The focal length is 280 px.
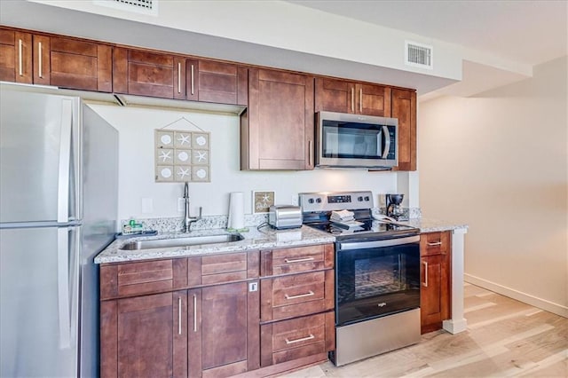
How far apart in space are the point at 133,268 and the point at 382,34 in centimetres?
239

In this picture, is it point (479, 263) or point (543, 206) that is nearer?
point (543, 206)

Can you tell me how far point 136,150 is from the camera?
2.18 metres

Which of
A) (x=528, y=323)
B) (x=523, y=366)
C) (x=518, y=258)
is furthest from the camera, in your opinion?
(x=518, y=258)

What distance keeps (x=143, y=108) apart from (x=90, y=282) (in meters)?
1.30

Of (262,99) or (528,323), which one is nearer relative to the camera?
(262,99)

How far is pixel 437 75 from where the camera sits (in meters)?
2.40

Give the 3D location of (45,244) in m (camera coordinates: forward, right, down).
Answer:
(1.31, -1.10, 0.26)

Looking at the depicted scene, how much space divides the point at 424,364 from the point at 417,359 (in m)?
0.06

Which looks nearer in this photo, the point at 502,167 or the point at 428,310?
the point at 428,310

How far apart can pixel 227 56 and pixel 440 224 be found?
2258mm

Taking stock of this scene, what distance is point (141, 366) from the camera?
1.64 m

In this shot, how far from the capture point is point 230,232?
2.22 meters

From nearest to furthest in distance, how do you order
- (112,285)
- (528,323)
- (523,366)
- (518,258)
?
(112,285)
(523,366)
(528,323)
(518,258)

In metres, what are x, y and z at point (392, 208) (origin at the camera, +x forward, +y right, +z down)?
(2.91, 1.11, 0.20)

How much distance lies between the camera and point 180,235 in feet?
6.87

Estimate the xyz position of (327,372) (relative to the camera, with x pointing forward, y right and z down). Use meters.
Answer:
(2.01, 0.31, 1.29)

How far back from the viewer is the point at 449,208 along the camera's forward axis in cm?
395

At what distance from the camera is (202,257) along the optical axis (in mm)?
1737

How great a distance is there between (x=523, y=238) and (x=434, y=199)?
122cm

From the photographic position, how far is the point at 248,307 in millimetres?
1837

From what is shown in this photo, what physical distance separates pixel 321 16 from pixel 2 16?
1.88 m

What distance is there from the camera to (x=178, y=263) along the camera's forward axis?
1.70 metres
